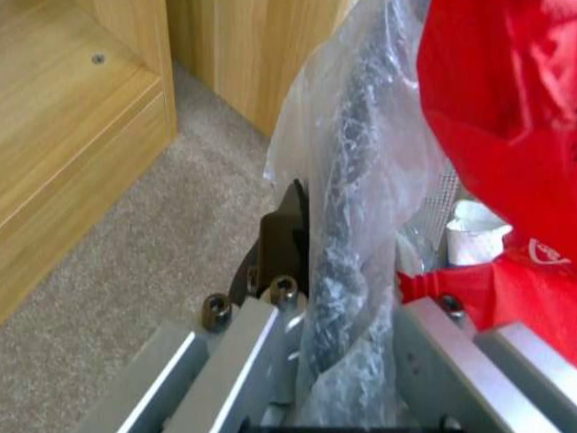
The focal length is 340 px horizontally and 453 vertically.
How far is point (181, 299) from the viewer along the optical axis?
0.39 m

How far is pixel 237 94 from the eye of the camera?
495mm

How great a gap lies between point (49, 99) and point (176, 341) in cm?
38.0

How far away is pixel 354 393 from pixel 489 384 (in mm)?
32

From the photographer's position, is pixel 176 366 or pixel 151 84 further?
pixel 151 84

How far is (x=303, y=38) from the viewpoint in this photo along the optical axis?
1.265 ft

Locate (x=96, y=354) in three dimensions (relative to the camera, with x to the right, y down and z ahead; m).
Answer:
(-0.203, 0.109, 0.345)

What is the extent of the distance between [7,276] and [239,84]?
1.060 ft

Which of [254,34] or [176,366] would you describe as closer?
[176,366]

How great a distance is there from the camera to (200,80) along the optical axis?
1.735 feet

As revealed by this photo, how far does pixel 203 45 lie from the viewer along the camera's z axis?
1.579ft

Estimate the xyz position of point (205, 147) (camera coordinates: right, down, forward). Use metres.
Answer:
(-0.120, -0.074, 0.479)

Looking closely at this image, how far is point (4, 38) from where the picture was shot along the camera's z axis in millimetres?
374

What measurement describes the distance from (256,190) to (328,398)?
1.278 ft

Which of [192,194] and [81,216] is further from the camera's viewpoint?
[192,194]

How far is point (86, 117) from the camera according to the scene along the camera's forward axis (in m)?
0.35

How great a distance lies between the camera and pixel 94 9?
1.313 feet

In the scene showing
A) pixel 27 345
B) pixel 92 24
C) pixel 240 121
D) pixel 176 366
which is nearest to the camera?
pixel 176 366

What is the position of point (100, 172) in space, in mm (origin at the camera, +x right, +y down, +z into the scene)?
(-215, -38, 374)

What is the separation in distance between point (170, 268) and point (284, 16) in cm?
25.9

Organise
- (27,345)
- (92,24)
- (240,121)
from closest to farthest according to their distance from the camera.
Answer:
(27,345)
(92,24)
(240,121)

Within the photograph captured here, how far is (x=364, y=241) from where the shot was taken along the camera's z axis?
0.331 feet
